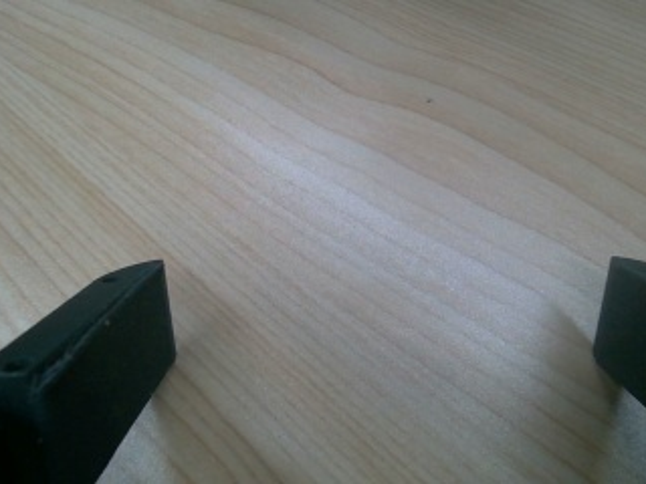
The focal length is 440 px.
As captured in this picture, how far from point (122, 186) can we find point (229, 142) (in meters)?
0.040

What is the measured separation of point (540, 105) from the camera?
16.6 cm

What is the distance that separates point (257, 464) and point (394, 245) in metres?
0.074

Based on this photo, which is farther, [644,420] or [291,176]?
[291,176]

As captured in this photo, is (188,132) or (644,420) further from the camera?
(188,132)

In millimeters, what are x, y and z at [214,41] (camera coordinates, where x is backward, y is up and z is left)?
(-189, 86, 46)

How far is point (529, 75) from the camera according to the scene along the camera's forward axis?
174 millimetres

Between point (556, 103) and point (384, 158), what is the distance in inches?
2.91

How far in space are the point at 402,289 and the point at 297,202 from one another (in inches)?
1.78

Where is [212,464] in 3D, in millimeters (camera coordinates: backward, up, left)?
(-112, -56, 28)

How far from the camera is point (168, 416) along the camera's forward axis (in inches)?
4.52

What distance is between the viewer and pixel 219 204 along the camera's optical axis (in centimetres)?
14.9

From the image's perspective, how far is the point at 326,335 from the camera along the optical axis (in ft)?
0.415

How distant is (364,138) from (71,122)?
0.111 m

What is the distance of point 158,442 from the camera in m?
0.109

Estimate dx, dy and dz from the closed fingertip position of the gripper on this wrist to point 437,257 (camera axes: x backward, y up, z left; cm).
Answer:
(-2.5, 0.2, -2.3)

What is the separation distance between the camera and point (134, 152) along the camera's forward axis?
0.161m

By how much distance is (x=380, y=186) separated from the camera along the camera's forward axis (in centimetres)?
15.0

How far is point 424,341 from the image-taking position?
0.125m

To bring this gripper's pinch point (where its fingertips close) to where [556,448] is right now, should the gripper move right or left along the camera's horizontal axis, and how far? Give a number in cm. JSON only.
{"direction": "right", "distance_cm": 4.9}

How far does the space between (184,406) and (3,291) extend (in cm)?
7.0

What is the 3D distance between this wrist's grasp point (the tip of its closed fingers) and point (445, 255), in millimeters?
36

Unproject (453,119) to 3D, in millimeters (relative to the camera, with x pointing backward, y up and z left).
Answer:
(-164, 46, -49)

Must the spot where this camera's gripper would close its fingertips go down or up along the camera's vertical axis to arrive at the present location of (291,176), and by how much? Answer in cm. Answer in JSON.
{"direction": "up", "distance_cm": 2.9}
